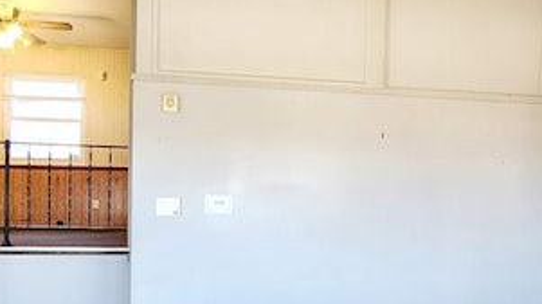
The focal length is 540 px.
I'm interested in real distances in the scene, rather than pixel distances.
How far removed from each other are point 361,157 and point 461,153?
0.75m

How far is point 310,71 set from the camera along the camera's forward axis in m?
3.63

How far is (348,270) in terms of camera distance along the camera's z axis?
3.61 m

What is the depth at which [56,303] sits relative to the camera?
14.8 ft

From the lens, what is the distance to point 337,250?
3.60 m

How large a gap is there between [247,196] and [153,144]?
675 mm

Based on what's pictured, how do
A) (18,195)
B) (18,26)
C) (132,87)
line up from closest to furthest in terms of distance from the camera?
(132,87), (18,26), (18,195)

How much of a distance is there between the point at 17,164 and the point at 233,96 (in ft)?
19.0

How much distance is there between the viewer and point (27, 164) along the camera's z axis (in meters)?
8.04

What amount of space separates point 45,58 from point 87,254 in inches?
184

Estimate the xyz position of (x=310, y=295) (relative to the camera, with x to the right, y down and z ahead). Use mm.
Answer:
(266, 958, 3556)

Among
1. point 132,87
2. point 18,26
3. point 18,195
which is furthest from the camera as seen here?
point 18,195

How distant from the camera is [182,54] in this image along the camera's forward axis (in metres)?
3.48

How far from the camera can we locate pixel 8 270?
4.49 metres

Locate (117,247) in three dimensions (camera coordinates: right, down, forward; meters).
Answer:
(-1.36, 0.85, 4.84)

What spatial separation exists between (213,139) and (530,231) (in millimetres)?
2365

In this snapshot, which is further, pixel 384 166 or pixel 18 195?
pixel 18 195

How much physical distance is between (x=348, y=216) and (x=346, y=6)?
1.42 metres

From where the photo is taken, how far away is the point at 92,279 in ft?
14.9

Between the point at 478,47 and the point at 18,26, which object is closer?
the point at 478,47

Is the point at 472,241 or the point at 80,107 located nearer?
the point at 472,241

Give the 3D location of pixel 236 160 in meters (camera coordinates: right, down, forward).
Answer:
(-0.22, 0.06, 3.50)

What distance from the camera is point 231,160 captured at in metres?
3.49
